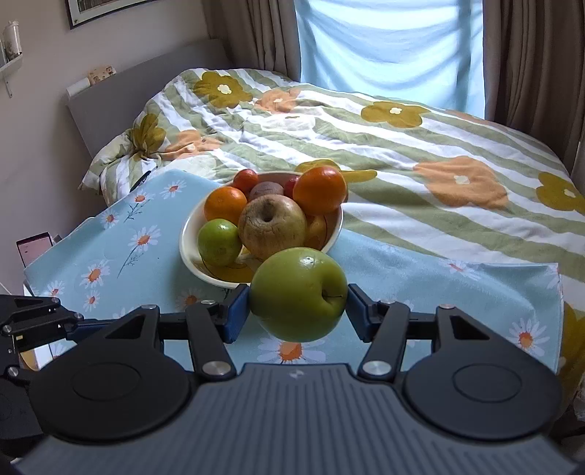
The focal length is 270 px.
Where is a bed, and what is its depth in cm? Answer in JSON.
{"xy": [420, 147], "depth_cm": 80.1}
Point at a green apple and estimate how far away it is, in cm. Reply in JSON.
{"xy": [298, 293], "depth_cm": 11.5}
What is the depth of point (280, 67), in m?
1.55
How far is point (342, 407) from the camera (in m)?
0.04
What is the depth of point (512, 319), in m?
0.20
